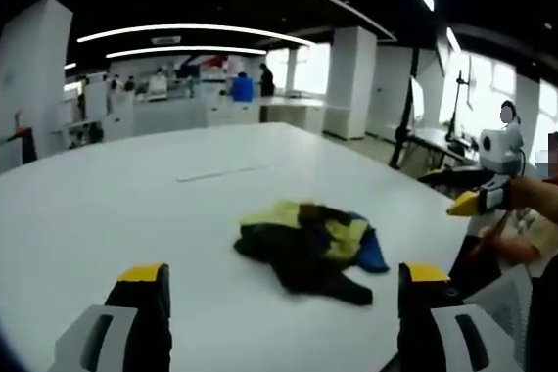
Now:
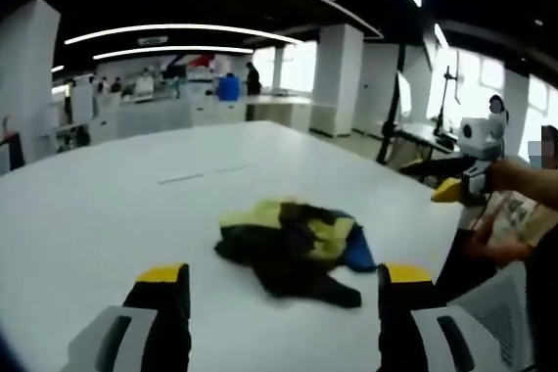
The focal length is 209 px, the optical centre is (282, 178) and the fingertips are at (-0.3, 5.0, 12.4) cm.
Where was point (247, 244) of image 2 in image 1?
[266, 242]
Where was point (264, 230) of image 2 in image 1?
[284, 229]
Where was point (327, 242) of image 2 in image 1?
[342, 242]
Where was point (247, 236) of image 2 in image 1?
[267, 235]
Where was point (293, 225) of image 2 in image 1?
[311, 225]
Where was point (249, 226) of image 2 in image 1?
[269, 225]
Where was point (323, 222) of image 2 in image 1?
[339, 223]
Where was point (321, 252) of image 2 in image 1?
[337, 251]
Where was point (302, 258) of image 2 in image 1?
[319, 257]
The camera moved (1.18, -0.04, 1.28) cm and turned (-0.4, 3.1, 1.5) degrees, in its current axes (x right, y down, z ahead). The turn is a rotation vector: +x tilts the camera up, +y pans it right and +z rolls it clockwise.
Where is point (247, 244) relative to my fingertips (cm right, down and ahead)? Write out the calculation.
In image 1: (266, 242)
Lens distortion: small
With the camera's turn undone = (266, 242) rotated by (0.4, -3.1, -1.5) degrees = (256, 241)
Disparity in x = 256 − 247 = 9 px, too small to triangulate
Depth by eye ≈ 27.1 cm
Right of the camera ≈ -4.9 cm
Down from the camera ≈ 9.0 cm
Offset = (right, down, depth) − fingertips = (-4.9, 9.0, 27.1) − (-0.3, 5.0, 12.4) = (-4.6, 4.0, 14.7) cm
Between the fingers? no
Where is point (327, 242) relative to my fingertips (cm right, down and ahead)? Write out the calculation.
In image 1: (342, 242)
Lens distortion: small
With the camera's turn undone = (342, 242) rotated by (0.4, -3.1, -1.5) degrees = (331, 238)
Disparity in x = 331 − 327 = 4 px, too small to triangulate
Depth by eye ≈ 28.8 cm
Right of the camera ≈ 6.5 cm
Down from the camera ≈ 9.3 cm
Offset = (right, down, depth) − fingertips = (6.5, 9.3, 28.8) − (-0.3, 5.0, 12.4) = (6.8, 4.3, 16.4) cm
Between the fingers? no
